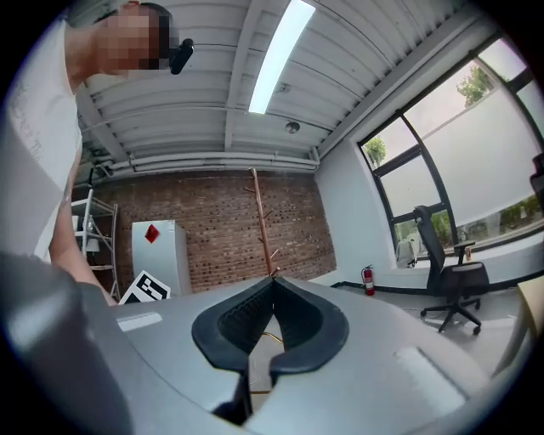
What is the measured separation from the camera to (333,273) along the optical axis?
2.214 metres

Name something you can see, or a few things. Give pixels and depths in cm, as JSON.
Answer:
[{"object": "coat stand", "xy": [261, 222], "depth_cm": 85.5}]

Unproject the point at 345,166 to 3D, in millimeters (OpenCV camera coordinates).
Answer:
(1238, -808, 2017)

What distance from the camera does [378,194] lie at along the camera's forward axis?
1.685m

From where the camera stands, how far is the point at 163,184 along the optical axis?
1.637 m

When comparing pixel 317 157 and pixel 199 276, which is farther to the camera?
pixel 317 157

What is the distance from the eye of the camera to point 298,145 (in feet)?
7.554

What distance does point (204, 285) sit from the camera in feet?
4.915

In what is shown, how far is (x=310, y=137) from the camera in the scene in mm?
2118

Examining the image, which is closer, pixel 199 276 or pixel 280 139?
pixel 199 276

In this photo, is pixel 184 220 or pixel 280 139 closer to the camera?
pixel 184 220

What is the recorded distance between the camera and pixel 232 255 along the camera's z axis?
1756 millimetres

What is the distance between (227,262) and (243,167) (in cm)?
155.0

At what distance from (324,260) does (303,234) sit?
66.7cm

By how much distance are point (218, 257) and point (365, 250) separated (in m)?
2.271

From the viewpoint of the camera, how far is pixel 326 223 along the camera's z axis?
2526 millimetres

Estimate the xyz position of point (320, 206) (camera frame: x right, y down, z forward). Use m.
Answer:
(0.961, -0.125, 2.600)

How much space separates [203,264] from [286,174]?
7.093 feet
